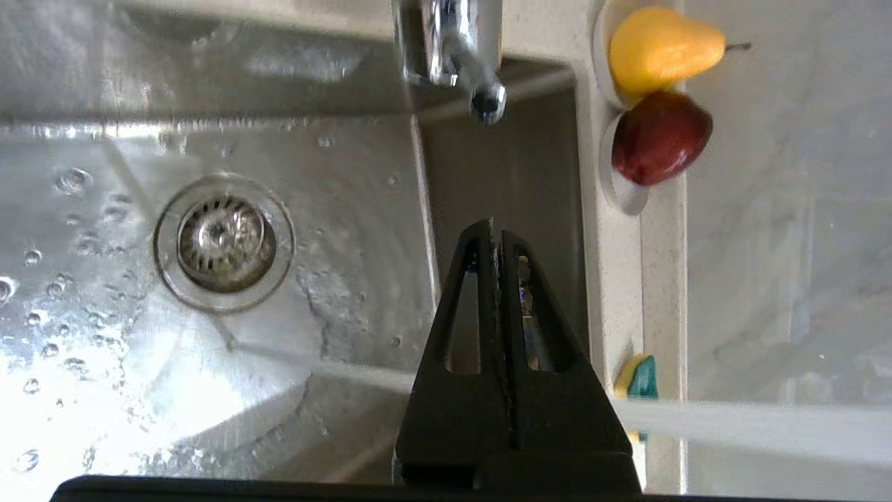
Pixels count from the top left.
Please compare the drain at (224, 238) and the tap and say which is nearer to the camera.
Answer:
The tap
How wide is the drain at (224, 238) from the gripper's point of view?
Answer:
4.8 inches
